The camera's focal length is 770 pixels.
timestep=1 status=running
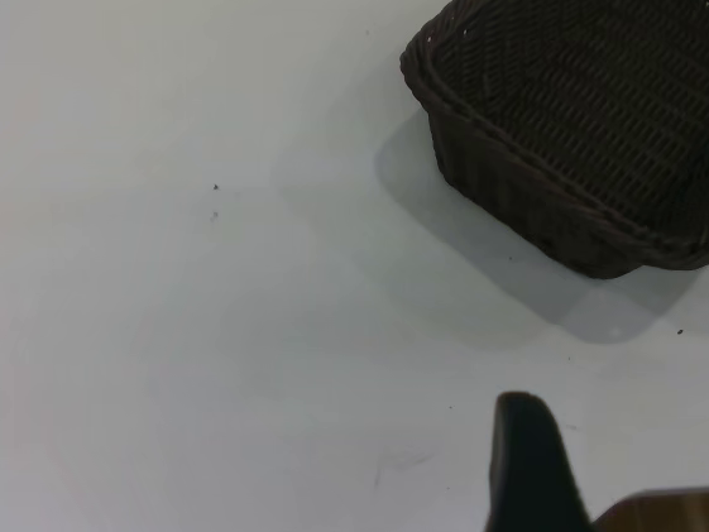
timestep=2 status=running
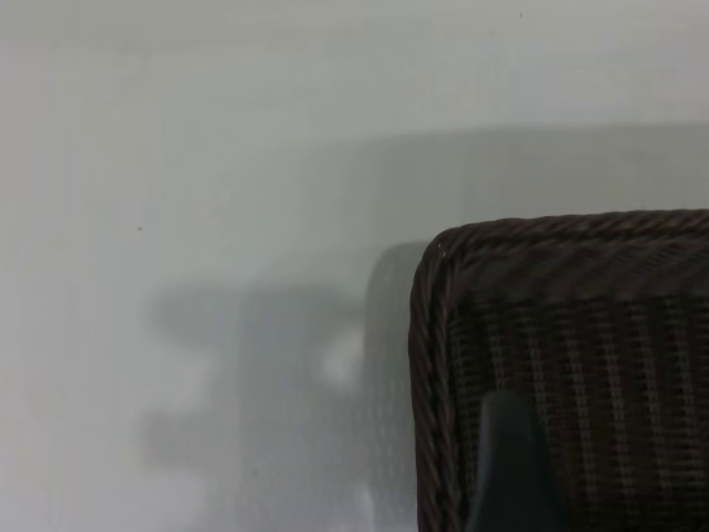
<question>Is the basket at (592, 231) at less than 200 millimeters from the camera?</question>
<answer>No.</answer>
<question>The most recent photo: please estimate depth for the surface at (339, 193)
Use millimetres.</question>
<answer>That's 431 millimeters.</answer>
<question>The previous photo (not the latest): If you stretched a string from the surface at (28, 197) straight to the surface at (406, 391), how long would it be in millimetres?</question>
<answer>It's about 266 millimeters.</answer>
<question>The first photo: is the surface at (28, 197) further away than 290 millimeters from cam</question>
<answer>Yes.</answer>
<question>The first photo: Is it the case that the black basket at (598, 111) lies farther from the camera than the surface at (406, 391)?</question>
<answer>Yes.</answer>
